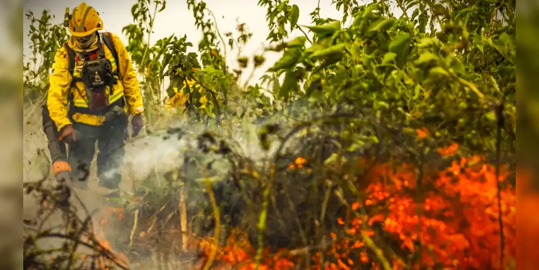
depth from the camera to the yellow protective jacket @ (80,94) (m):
4.28
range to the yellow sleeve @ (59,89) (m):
4.27
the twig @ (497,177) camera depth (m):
3.76
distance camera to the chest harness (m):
4.28
